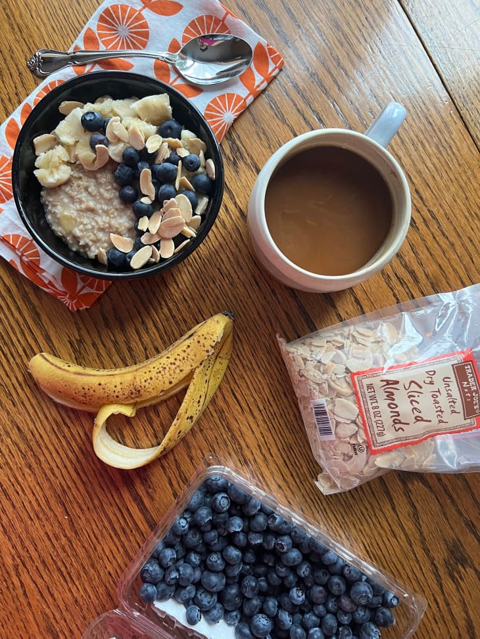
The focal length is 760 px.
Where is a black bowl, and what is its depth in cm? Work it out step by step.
Position in the image: (49, 122)
Endpoints: (29, 232), (181, 94)
Size in pixels = sqrt((181 - 29)^2 + (232 - 94)^2) = 205 px
True size ≈ 14.3 cm
Distance = focal length * true size / size in pixels = 760 * 14.3 / 205 = 53.0 cm
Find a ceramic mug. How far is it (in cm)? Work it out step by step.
Position in the image: (377, 159)
Endpoints: (275, 276), (406, 111)
Size in pixels = sqrt((406 - 275)^2 + (276 - 111)^2) = 211 px
True size ≈ 14.3 cm
Distance = focal length * true size / size in pixels = 760 * 14.3 / 211 = 51.5 cm
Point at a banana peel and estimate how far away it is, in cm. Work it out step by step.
Position in the image: (143, 388)
Endpoints: (54, 400), (228, 360)
Size in pixels = sqrt((228 - 54)^2 + (400 - 360)^2) = 179 px
True size ≈ 13.1 cm
Distance = focal length * true size / size in pixels = 760 * 13.1 / 179 = 55.6 cm
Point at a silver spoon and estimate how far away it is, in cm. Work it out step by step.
Position in the image: (187, 61)
Endpoints: (27, 63), (252, 55)
Size in pixels = sqrt((252 - 27)^2 + (63 - 55)^2) = 225 px
True size ≈ 16.8 cm
Distance = focal length * true size / size in pixels = 760 * 16.8 / 225 = 56.7 cm
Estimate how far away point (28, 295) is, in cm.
58.0
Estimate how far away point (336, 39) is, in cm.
58.3
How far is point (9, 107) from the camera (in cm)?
57.0
